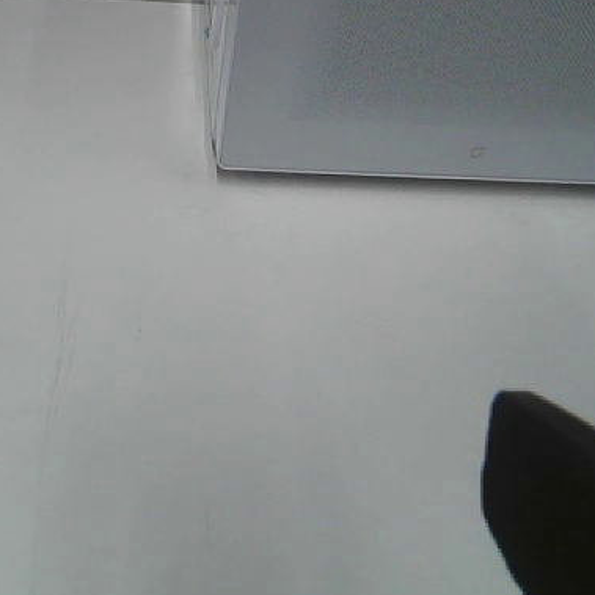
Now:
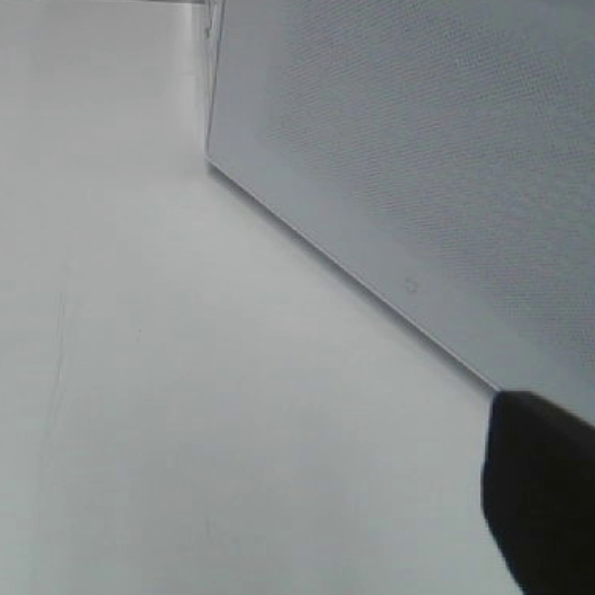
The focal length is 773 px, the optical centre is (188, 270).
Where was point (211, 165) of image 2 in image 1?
[210, 165]
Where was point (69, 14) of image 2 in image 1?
[69, 14]
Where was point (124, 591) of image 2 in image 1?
[126, 590]
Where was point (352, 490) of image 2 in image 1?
[353, 489]
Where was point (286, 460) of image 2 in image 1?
[287, 459]
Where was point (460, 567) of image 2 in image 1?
[461, 565]
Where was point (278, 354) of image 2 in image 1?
[279, 353]
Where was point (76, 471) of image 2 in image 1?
[77, 471]
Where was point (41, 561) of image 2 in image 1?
[43, 560]
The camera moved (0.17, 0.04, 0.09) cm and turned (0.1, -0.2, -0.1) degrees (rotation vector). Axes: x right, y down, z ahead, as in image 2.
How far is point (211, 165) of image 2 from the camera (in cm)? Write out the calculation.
In image 1: (210, 165)
Lens distortion: small
Corrected for the turn = (210, 165) rotated by (-0.1, 0.2, 0.1) degrees = (213, 166)
Parallax in x = 213 − 211 = 2 px, too small to triangulate
Depth by eye ≈ 54.4 cm
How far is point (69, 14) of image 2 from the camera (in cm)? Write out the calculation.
In image 1: (69, 14)
Lens distortion: small
Corrected for the turn = (69, 14) rotated by (-0.1, 0.2, 0.1) degrees = (72, 15)
Parallax in x = 72 − 69 = 3 px, too small to triangulate
Depth by eye ≈ 66.8 cm
